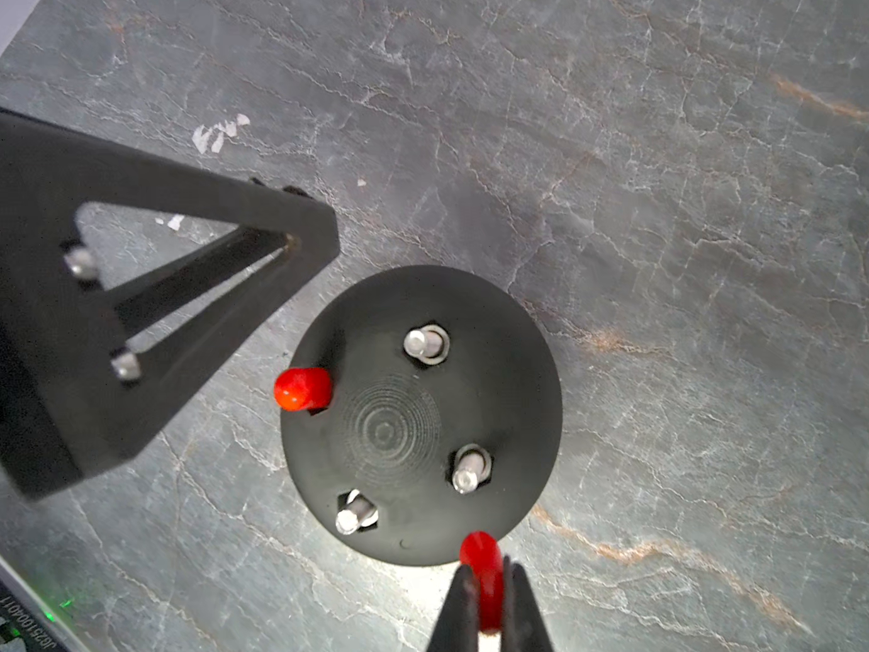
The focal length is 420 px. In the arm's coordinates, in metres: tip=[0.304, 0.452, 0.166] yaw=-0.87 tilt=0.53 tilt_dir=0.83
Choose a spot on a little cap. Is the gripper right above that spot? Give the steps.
Little cap: at (484, 583)
Going straight down, the gripper lands at: (486, 593)
Offset right in the picture: about 0.000 m
Offset up in the picture: about 0.004 m
Picture right, in the arm's axes = (cos(yaw), sin(yaw)) = (cos(-0.87), sin(-0.87)) = (0.645, -0.764)
Picture up, in the arm's axes = (-sin(yaw), cos(yaw)) = (0.764, 0.645)
Move = offset right * picture right + offset up * picture up = 0.000 * (0.645, -0.764) + 0.004 * (0.764, 0.645) = (0.003, 0.003) m
New position = tip + move = (0.304, 0.452) + (0.003, 0.003) = (0.307, 0.455) m
Length of the move = sqrt(0.003^2 + 0.003^2) = 0.004 m
Lined up (within 0.02 m)? 0.004 < 0.02, so yes
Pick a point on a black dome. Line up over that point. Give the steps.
Black dome: at (399, 435)
Going straight down, the gripper lands at: (486, 593)
Offset right in the picture: about -0.031 m
Offset up in the picture: about 0.029 m
Picture right, in the arm's axes = (cos(yaw), sin(yaw)) = (cos(-0.87), sin(-0.87)) = (0.645, -0.764)
Picture up, in the arm's axes = (-sin(yaw), cos(yaw)) = (0.764, 0.645)
Move = offset right * picture right + offset up * picture up = -0.031 * (0.645, -0.764) + 0.029 * (0.764, 0.645) = (0.002, 0.042) m
New position = tip + move = (0.304, 0.452) + (0.002, 0.042) = (0.306, 0.494) m
Length of the move = sqrt(0.002^2 + 0.042^2) = 0.042 m
Already lined up (within 0.02 m)? 0.042 >= 0.02, so no
